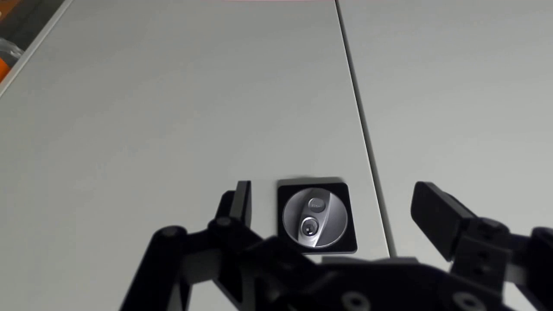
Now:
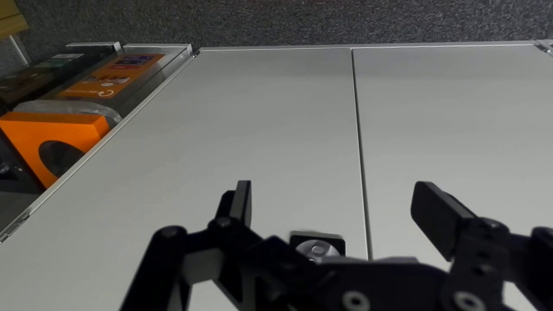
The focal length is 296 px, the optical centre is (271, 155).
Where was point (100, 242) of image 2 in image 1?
[25, 231]
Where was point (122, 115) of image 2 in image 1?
[22, 46]
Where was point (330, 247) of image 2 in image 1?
[330, 195]
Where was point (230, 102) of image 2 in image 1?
[170, 12]
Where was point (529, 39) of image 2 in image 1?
out of view
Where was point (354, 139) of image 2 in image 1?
[340, 46]
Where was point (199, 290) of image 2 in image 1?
hidden
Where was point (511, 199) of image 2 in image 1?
[538, 104]
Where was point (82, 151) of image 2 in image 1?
out of view
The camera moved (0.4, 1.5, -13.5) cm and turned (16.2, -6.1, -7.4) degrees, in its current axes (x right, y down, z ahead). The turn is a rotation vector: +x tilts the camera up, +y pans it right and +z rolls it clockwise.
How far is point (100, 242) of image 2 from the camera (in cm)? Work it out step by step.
Same point in image 1: (25, 231)
Lens distortion: small
Without the rotation = (25, 231) rotated by (-16.2, 6.1, 7.4) degrees = (40, 286)
Disparity in x = 40 - 100 = -60 px
Pixels from centre = 40 - 271 = -231 px
Depth = (focal length * move right - pixels from centre * move ahead) / disparity = (296 * 0.4 - (-231) * (-13.5)) / (-60) = (118.4 - 3118.5) / (-60) = -3000.1 / (-60) = 50.0 cm
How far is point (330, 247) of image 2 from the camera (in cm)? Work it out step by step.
Same point in image 1: (330, 195)
Lens distortion: small
Without the rotation = (330, 195) rotated by (-16.2, 6.1, 7.4) degrees = (358, 299)
Disparity in y = 299 - 247 = 52 px
Pixels from centre = 299 - 155 = 144 px
Depth = (focal length * move down - pixels from centre * move ahead) / disparity = (296 * 1.5 - 144 * (-13.5)) / 52 = (444 - (-1944)) / 52 = 2388 / 52 = 45.9 cm
